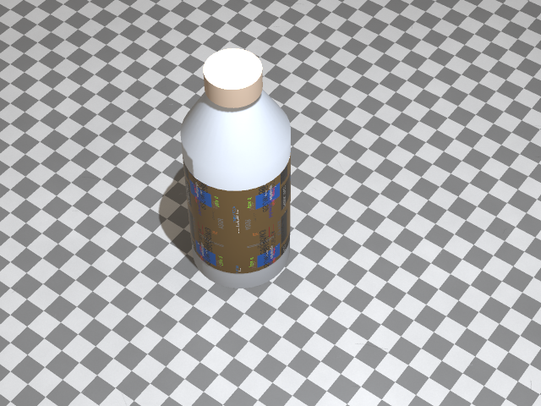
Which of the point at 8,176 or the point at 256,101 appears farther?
the point at 8,176

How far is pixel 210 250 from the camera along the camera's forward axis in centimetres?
65.7

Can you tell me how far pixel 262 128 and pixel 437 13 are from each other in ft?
0.935

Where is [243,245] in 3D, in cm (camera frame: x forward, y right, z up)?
(64.6, -1.5, -2.4)

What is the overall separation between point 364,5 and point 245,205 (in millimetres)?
274

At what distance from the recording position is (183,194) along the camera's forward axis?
28.51 inches

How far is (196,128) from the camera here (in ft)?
1.967

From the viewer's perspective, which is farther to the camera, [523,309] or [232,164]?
[523,309]

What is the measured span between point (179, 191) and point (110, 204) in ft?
0.145

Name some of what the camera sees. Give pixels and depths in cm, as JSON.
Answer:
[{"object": "bottle", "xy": [237, 174], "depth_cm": 59.9}]

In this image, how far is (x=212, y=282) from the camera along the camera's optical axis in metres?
0.681

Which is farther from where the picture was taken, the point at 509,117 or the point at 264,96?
the point at 509,117

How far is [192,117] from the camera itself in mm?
605

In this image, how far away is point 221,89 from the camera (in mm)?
572

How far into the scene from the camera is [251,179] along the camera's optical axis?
1.981 feet

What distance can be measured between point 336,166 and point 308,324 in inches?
4.83

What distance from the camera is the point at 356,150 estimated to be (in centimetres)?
74.7

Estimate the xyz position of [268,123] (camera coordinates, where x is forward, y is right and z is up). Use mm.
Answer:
(597, -1, 42)
